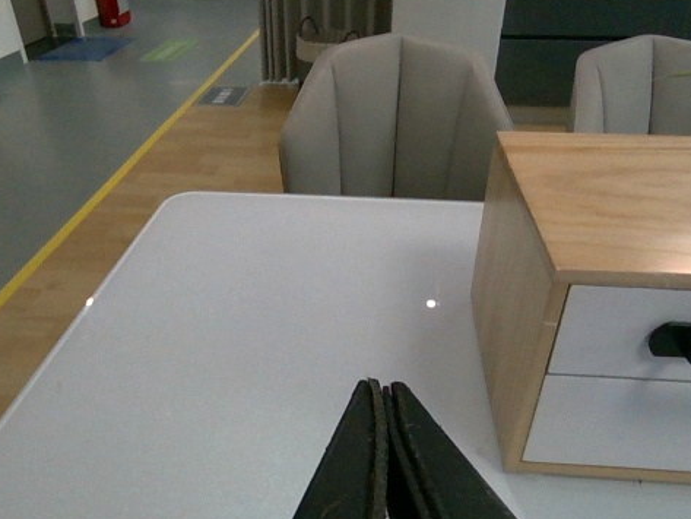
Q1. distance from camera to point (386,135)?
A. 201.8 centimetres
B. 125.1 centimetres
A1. B

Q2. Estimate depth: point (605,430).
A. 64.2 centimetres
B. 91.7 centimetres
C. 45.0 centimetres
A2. C

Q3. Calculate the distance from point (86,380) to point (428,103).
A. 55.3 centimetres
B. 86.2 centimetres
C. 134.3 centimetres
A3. B

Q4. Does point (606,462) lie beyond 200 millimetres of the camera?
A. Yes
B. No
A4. A

